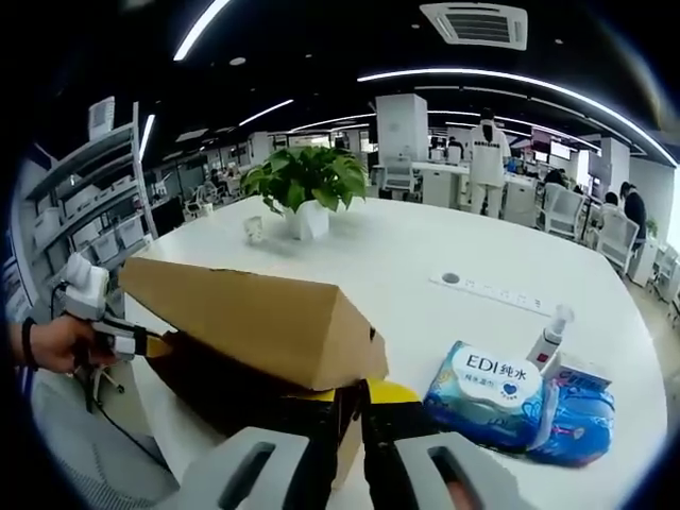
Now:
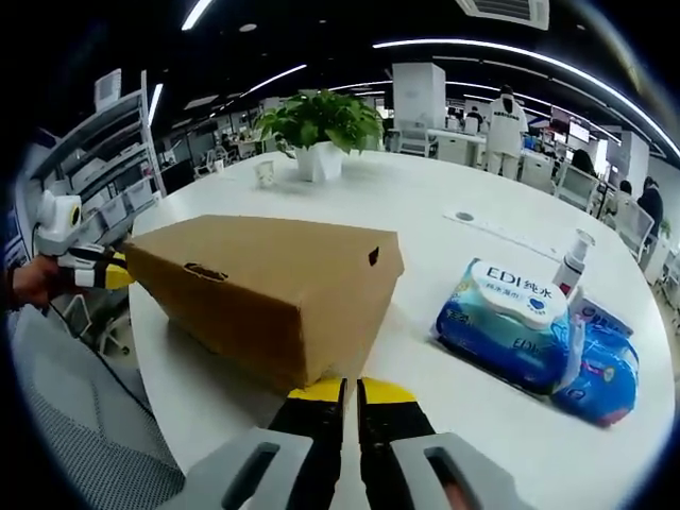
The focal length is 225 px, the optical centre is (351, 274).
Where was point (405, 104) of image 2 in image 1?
[389, 138]
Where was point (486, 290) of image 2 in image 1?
[464, 382]
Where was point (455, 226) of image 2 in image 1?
[440, 291]
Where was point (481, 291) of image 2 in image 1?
[460, 384]
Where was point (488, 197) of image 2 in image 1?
[473, 247]
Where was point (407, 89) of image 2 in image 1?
[390, 122]
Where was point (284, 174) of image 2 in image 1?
[272, 228]
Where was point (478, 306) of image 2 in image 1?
[456, 397]
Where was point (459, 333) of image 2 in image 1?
[440, 415]
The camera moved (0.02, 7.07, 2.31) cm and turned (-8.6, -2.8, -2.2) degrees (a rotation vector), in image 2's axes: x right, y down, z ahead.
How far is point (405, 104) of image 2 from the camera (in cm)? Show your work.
Match in image 1: (389, 138)
Lens distortion: too large to triangulate
Depth by eye ~ 403.8 cm
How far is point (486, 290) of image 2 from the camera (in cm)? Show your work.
Match in image 1: (464, 382)
Lens distortion: too large to triangulate
Depth by eye ~ 17.4 cm
